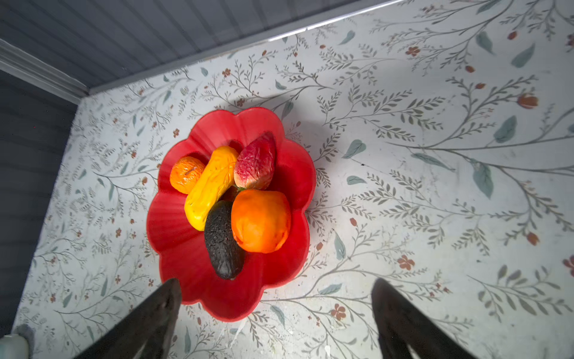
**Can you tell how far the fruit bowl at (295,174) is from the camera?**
25cm

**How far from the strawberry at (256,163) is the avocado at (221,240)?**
10cm

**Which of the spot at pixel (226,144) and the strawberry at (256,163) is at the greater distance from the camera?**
the spot at pixel (226,144)

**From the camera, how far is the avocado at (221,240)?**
25cm

